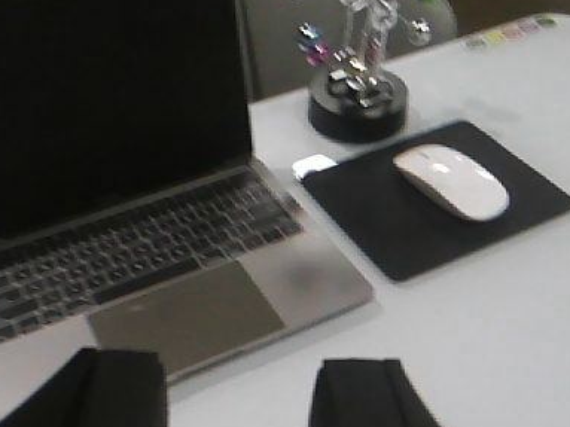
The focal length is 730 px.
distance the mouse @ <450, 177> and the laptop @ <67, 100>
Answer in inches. Somewhere around 13.7 inches.
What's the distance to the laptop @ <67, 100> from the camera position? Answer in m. It's roughly 0.611 meters from the lens.
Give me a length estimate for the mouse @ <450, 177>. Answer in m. around 0.110 meters
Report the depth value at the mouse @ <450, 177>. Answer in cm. It's about 67.2 centimeters away.
